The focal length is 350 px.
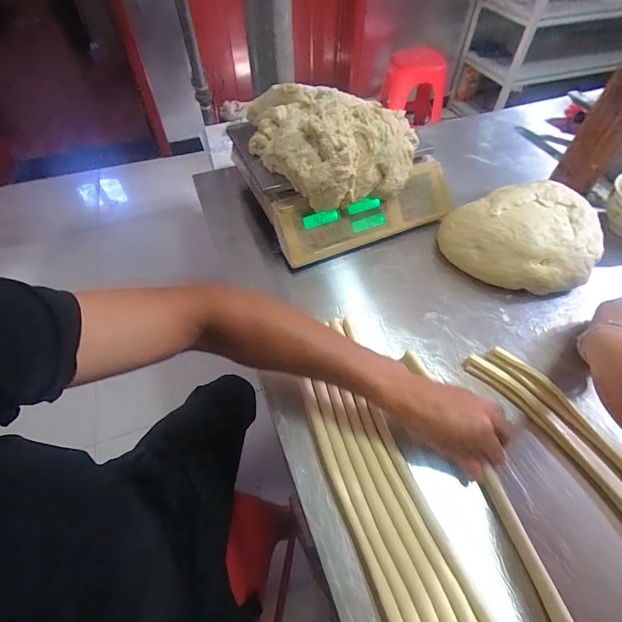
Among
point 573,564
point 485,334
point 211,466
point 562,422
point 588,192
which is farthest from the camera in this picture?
point 588,192

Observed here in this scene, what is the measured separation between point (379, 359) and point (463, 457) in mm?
144

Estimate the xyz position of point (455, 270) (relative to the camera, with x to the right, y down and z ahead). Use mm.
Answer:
(258, -71, 622)

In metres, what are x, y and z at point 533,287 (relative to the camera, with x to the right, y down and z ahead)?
(0.362, -0.038, 0.569)

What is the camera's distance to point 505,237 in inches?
22.02

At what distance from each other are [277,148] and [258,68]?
1.343ft

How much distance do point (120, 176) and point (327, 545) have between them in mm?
2640

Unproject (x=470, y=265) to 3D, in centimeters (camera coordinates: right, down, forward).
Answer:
(27.3, -7.8, 59.5)

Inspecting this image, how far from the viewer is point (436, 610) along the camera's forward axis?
343 mm

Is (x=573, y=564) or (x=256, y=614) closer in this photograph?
(x=573, y=564)

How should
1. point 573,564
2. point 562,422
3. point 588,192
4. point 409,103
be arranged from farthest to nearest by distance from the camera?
point 409,103
point 588,192
point 562,422
point 573,564

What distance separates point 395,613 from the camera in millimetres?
349

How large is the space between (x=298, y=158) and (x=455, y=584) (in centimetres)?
56.5

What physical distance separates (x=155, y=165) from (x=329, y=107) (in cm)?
216.1

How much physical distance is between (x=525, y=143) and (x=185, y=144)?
207.8cm

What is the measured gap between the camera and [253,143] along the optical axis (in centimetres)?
62.5

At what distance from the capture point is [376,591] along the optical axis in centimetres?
36.3

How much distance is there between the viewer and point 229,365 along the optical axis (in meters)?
1.021

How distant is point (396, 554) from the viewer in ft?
1.232

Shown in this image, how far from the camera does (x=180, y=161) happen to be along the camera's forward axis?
225.4cm

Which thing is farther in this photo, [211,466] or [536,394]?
[211,466]

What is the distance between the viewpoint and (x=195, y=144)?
222.6 cm
